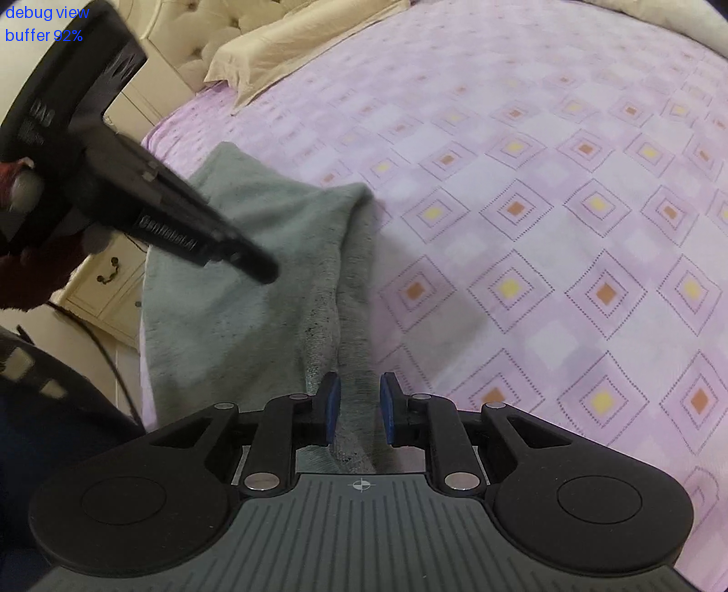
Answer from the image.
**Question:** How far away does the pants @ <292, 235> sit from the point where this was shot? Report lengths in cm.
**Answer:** 24.9

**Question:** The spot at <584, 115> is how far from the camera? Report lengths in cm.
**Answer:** 22.8

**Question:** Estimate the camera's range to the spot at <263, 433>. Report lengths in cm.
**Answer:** 7.4

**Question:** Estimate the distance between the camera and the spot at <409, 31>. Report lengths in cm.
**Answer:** 50.6

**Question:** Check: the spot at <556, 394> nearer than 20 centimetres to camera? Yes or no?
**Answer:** yes

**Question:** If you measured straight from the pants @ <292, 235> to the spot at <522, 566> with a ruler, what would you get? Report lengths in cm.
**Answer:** 24.5

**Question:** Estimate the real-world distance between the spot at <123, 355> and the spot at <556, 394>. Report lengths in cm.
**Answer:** 135.5

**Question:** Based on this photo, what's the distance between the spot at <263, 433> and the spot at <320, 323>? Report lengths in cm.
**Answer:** 11.9

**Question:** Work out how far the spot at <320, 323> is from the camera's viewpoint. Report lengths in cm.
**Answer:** 19.1

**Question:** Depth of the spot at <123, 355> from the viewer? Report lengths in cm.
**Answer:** 105.0

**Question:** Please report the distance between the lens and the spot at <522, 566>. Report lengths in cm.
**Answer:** 3.4

